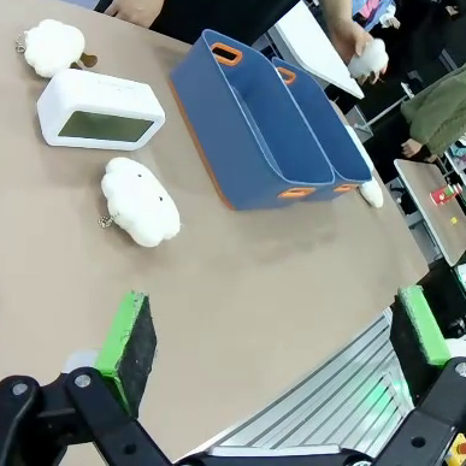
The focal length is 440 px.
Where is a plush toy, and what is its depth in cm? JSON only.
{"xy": [140, 206], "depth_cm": 41.0}
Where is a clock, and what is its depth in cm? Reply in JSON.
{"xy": [89, 110], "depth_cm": 39.5}
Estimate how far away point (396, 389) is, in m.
0.949
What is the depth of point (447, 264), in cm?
202.5
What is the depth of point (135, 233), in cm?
41.0
